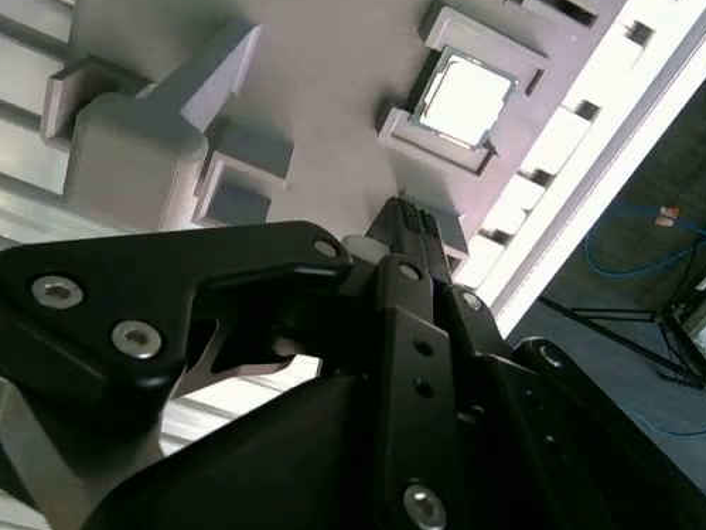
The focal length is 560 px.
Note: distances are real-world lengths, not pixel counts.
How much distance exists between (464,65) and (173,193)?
0.157 meters

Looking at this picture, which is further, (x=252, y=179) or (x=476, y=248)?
(x=476, y=248)

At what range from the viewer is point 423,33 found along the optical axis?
24.5 centimetres

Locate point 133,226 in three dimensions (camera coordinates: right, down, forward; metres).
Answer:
(-0.056, -0.010, 0.143)

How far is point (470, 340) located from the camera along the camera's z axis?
0.111 meters

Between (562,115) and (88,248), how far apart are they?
0.815 ft

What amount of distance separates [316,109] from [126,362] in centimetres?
21.5

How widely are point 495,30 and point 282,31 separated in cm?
9.3

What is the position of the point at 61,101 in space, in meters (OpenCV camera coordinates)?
(-0.119, -0.067, 0.230)

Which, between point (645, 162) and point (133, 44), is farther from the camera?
point (645, 162)

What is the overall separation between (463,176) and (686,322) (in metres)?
1.295

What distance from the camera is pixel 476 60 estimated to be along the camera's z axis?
24.5 centimetres

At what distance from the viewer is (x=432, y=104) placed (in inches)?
9.93

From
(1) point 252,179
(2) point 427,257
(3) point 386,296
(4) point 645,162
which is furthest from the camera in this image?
(4) point 645,162

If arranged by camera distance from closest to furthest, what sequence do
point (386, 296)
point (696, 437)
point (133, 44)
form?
point (386, 296), point (133, 44), point (696, 437)

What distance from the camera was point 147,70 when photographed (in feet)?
0.849

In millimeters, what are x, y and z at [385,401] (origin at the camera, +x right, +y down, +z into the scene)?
(5, 19, 78)

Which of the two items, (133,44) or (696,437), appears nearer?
(133,44)

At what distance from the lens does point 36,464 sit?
0.239ft

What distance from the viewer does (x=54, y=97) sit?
0.226 meters

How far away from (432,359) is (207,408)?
0.328 m

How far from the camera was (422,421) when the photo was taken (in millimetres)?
77

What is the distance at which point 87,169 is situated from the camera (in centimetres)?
13.5
